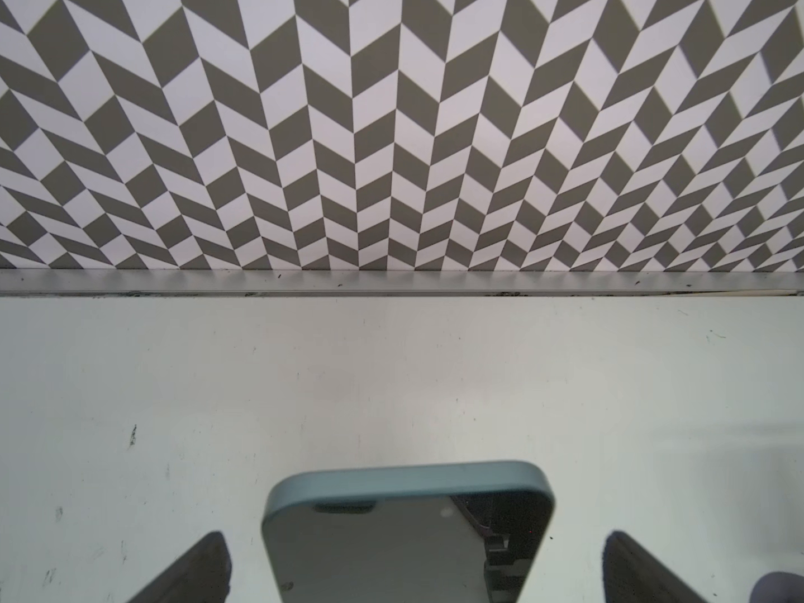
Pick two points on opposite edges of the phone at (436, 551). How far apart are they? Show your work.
Physical size ~ 7.3 cm
Edge pixels: (267, 551), (536, 551)
Size in the image = 536 - 267 = 269 px
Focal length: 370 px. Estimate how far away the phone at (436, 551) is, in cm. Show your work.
Depth = focal length * physical size / size in the image = 370 * 7.3 / 269 = 10.0 cm
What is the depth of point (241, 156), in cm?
23.9
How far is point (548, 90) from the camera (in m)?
0.218
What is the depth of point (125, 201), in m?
0.262
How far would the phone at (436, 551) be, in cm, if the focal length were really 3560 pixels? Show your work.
Depth = focal length * physical size / size in the image = 3560 * 7.3 / 269 = 96.6 cm
